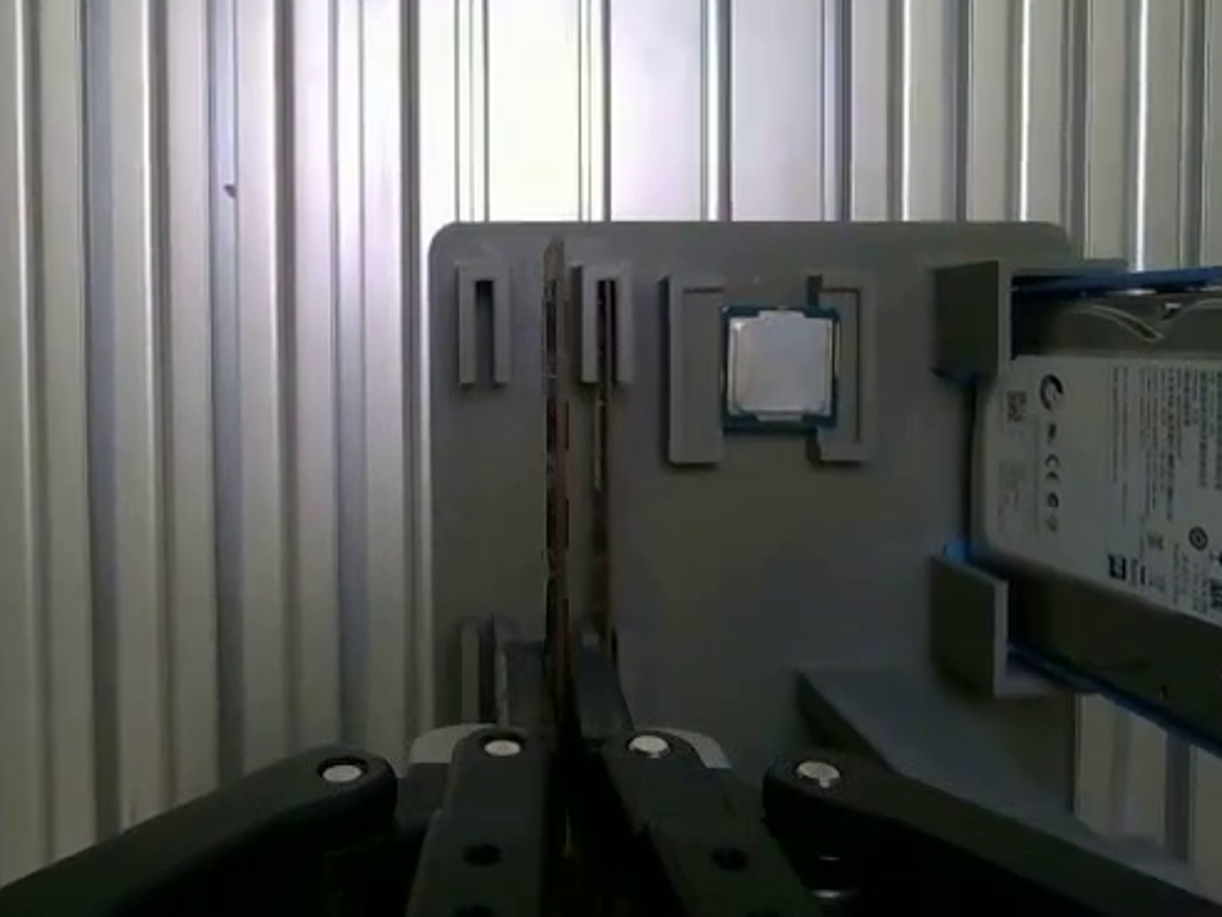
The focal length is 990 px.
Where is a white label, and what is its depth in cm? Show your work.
Pixel: (1131, 470)
Endpoints: (1127, 359), (1127, 592)
Size in pixels = 592 - 359 = 233 px
Physical size ≈ 5.8 cm
Distance = focal length * physical size / size in pixels = 990 * 5.8 / 233 = 24.6 cm
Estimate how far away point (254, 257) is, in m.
0.310
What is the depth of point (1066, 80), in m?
0.320
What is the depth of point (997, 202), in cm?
31.6
